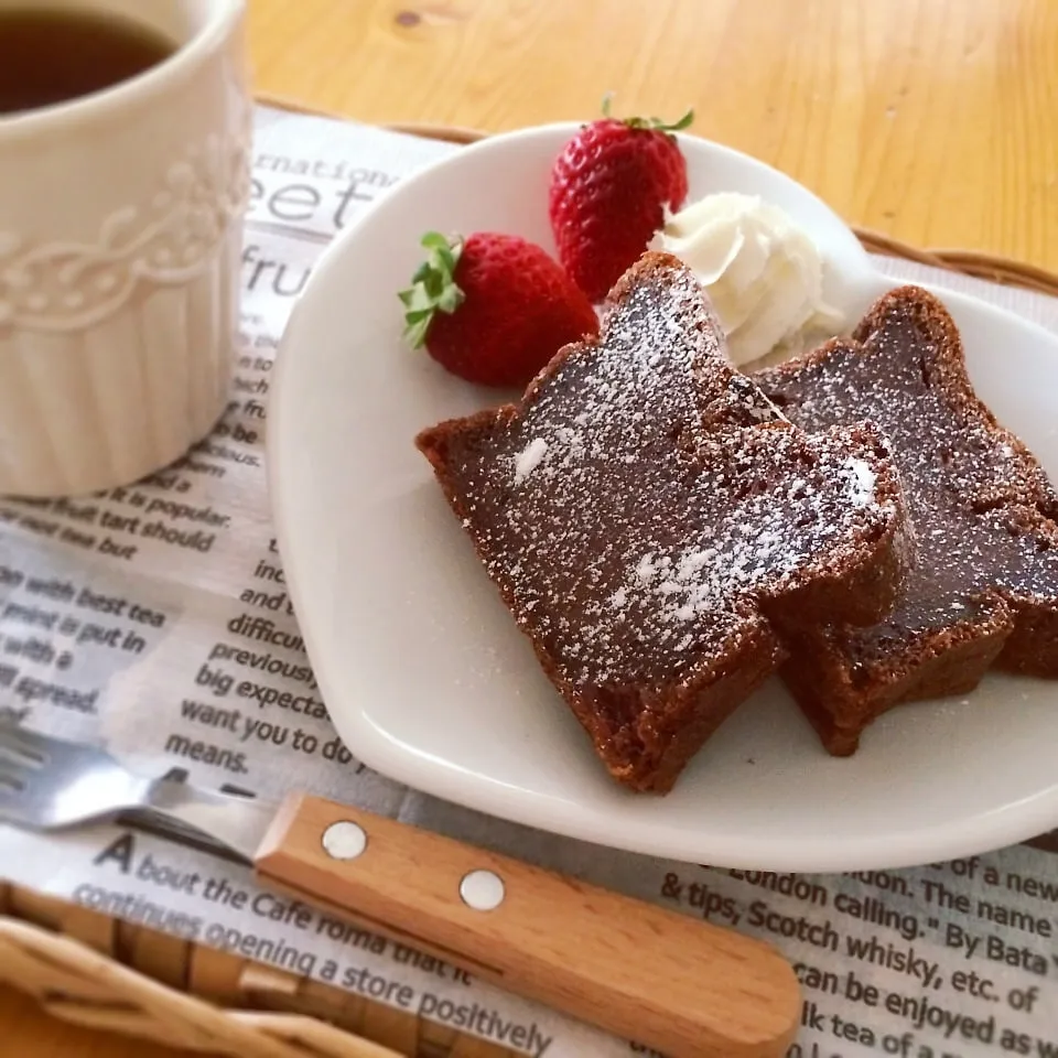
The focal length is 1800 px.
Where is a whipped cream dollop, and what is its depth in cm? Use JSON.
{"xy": [752, 273], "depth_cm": 37.1}
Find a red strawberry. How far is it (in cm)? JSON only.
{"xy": [613, 195], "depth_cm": 37.6}
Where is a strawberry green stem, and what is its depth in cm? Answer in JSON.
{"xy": [431, 287], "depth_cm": 36.1}
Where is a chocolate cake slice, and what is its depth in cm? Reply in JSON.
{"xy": [664, 522], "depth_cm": 32.4}
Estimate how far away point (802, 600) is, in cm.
30.9
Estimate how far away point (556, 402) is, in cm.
34.5
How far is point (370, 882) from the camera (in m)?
0.296
